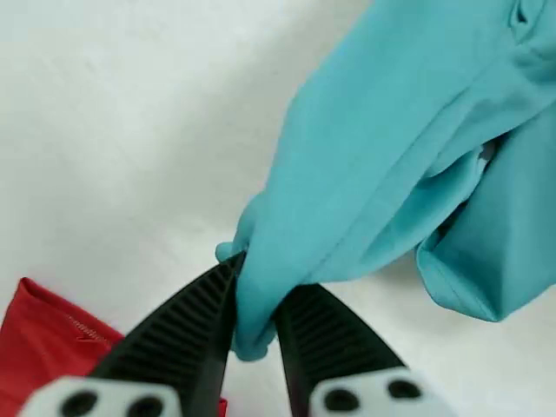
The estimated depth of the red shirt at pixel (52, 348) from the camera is 28.5 cm.
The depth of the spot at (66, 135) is 26.3 cm.
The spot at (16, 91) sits 26.4 cm from the camera.
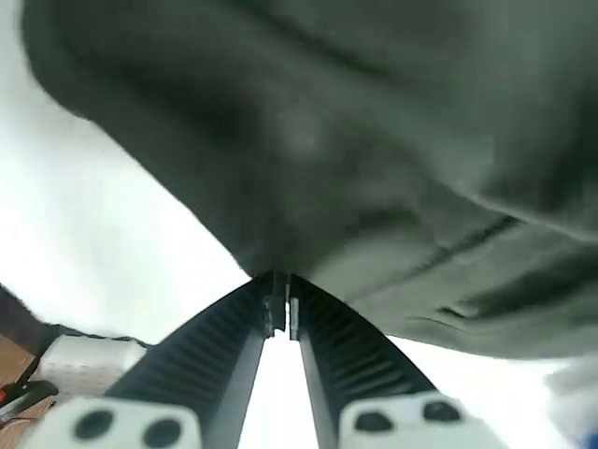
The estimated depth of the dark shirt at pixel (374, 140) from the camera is 13.6 cm.
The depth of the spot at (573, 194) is 13.1 cm.
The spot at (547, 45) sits 10.9 cm from the camera.
